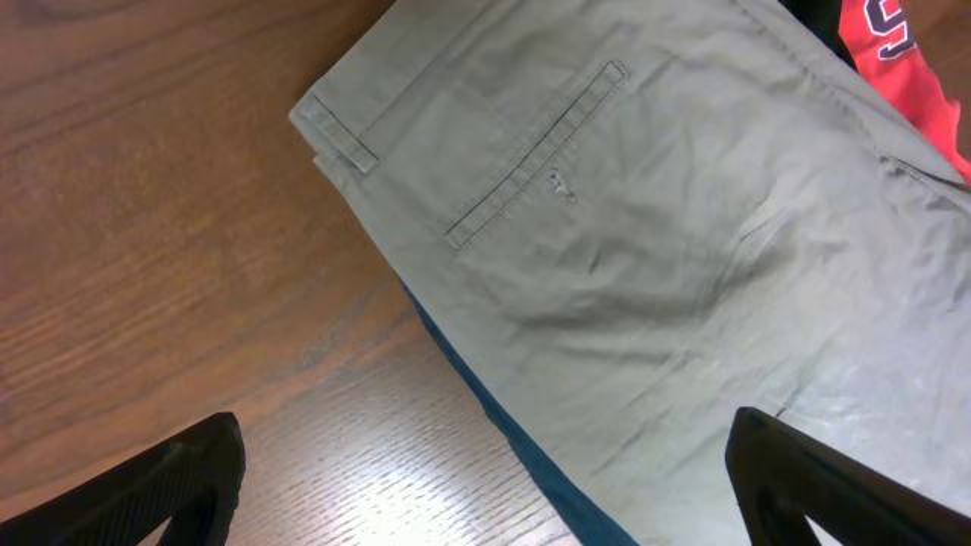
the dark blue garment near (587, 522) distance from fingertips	25.7 centimetres
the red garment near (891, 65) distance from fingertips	39.0 centimetres
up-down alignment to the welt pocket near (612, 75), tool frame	up 5.7 centimetres
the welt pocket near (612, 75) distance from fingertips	23.8 centimetres
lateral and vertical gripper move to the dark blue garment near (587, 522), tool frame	right 6.7 centimetres / down 20.2 centimetres
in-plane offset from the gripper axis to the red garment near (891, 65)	right 26.8 centimetres / up 6.1 centimetres
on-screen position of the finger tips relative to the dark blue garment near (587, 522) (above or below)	above
